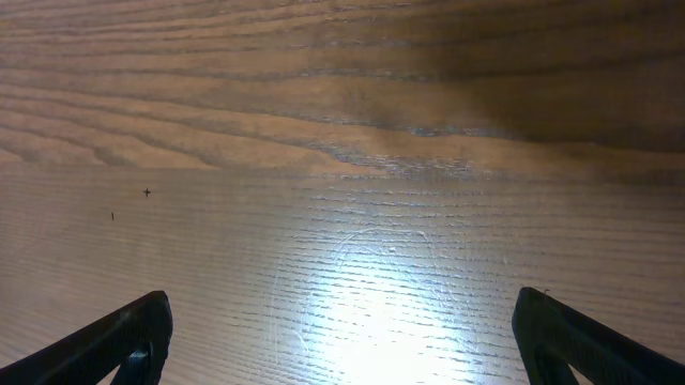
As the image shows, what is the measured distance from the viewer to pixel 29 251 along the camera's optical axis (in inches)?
11.04

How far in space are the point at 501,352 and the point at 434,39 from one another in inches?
6.06

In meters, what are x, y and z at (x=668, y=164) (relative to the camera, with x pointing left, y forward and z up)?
(-0.132, 0.139, 0.011)

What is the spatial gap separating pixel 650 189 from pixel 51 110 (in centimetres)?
36.3

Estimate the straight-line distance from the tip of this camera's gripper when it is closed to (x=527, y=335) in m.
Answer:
0.05

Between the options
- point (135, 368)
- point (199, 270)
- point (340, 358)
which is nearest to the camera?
point (135, 368)

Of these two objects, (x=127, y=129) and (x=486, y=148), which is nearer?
(x=486, y=148)

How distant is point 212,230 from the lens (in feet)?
0.71

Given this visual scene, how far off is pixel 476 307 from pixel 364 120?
0.11 metres

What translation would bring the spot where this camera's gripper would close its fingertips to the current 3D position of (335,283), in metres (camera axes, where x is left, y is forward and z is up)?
(0.002, 0.098, -0.017)

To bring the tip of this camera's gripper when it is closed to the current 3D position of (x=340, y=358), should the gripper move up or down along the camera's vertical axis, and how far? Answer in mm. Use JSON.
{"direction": "down", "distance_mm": 60}

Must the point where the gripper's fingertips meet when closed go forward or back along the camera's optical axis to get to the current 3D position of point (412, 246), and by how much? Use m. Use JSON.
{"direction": "forward", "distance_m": 0.082}

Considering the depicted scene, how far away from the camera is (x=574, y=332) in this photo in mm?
71

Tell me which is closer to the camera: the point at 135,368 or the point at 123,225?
the point at 135,368

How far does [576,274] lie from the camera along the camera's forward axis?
15.3 cm

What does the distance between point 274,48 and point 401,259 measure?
0.13m

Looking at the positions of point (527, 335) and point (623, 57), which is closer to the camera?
point (527, 335)

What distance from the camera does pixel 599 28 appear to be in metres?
0.14

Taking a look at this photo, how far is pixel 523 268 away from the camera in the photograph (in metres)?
0.16

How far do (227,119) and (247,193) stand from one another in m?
0.04

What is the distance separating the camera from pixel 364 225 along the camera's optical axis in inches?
7.23

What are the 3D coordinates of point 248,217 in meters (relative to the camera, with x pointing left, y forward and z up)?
(0.054, 0.207, -0.016)

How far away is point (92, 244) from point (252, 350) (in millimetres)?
147

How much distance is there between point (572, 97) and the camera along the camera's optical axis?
0.482 feet

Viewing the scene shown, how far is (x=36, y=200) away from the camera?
0.888 feet

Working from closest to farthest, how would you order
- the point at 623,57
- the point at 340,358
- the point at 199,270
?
the point at 623,57 → the point at 340,358 → the point at 199,270

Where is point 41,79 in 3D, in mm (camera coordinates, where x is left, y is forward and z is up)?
(221, 254, 83)
